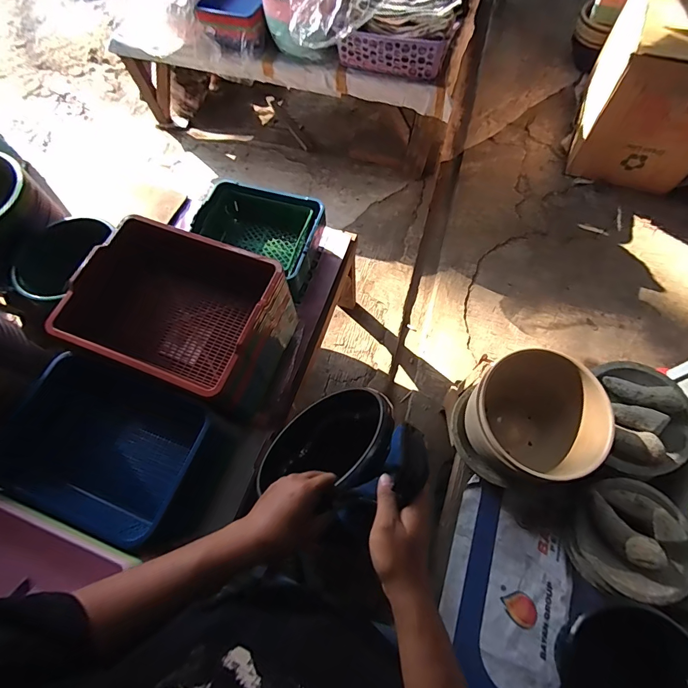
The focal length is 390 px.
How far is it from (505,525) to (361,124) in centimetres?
176.5

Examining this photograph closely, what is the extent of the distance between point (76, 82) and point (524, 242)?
8.164ft

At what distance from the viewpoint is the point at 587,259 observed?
1.59 meters

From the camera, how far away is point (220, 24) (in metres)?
1.49

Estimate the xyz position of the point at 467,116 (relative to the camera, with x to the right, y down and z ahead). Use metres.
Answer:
(0.618, -1.142, 1.957)

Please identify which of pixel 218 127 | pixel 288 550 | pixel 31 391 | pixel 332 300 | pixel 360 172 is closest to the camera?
pixel 288 550

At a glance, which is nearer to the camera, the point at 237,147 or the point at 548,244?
the point at 548,244

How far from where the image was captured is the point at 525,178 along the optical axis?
174.0 cm

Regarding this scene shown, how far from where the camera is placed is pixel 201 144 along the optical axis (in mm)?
1957

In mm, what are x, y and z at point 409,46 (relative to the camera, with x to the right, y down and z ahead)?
(224, -1016, 1335)

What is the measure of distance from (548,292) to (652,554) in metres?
1.09

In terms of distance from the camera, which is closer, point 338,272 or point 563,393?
point 563,393

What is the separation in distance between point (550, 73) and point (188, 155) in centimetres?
186.0

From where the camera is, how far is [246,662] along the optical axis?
1.046 feet

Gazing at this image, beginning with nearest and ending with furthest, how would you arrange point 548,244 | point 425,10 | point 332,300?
point 332,300 < point 425,10 < point 548,244

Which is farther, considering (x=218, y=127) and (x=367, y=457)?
(x=218, y=127)

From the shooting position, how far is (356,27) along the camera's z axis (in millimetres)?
1329

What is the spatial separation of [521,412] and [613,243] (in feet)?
3.75

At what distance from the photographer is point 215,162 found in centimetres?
190.4

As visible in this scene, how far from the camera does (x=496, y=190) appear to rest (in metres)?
1.75

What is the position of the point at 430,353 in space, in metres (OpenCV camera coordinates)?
(0.336, 0.037, 1.524)

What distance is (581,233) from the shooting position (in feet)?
5.34

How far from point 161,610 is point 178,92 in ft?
7.37
